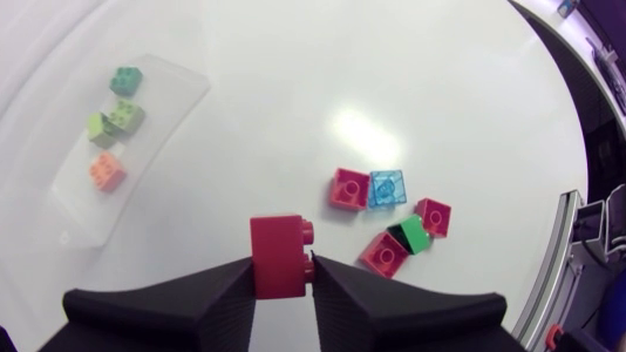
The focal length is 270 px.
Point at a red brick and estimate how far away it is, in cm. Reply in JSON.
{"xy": [280, 257], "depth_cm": 9.9}
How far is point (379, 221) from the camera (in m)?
0.242
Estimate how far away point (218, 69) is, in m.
0.283
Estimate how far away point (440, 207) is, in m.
0.226
